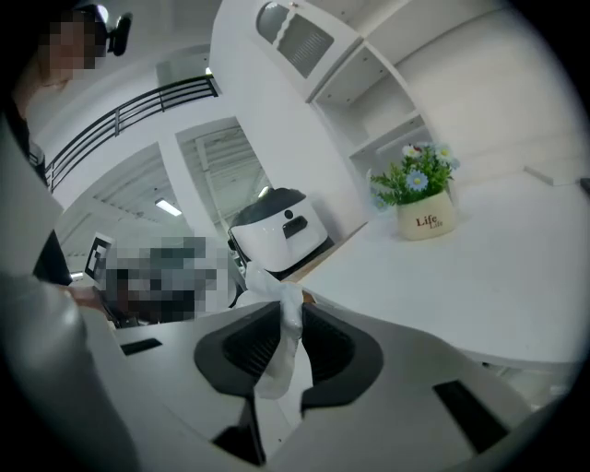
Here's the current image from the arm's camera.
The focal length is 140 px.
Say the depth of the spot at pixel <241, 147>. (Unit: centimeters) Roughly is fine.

247 cm

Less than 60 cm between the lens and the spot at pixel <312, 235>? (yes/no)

no

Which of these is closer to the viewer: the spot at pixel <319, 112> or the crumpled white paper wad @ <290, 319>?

the crumpled white paper wad @ <290, 319>

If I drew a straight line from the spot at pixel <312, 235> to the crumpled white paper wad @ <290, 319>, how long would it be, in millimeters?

737 mm

